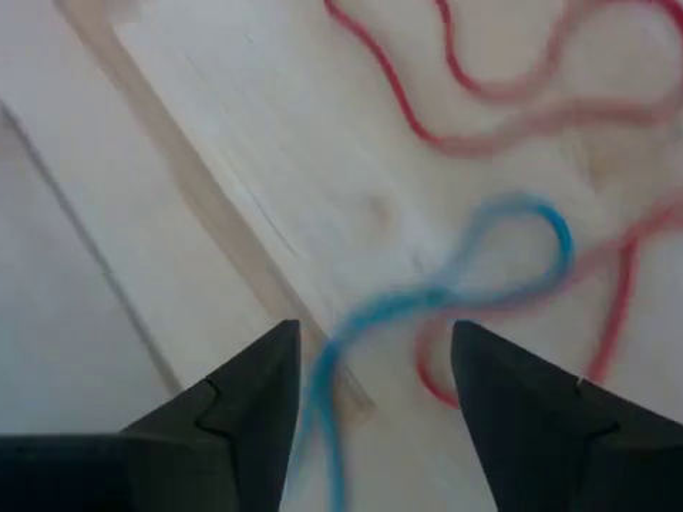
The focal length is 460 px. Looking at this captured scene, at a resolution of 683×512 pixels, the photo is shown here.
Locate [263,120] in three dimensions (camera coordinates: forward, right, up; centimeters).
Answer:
(14.7, -2.5, 4.3)

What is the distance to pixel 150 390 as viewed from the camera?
0.136 m

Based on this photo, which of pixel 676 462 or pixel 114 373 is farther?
pixel 114 373

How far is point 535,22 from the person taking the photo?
0.474 feet

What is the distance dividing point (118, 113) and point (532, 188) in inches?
5.28

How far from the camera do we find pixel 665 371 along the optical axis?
12.5 centimetres

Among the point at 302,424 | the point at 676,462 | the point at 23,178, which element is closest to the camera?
the point at 676,462

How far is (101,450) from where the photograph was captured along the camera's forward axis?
0.034m

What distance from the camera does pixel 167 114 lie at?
0.493 feet

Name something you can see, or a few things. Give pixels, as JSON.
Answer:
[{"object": "blue band", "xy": [504, 263]}, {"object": "red band", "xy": [569, 114]}]

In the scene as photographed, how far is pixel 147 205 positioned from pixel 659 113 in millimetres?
158

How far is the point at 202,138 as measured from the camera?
0.148 m

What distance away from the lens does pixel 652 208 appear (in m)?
0.132

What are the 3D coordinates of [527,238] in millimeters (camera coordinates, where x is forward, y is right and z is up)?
(134, 54, 5)

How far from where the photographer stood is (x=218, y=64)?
152 millimetres

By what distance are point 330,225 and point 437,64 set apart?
0.061m

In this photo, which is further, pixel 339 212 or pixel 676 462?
pixel 339 212

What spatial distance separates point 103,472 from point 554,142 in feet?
0.462
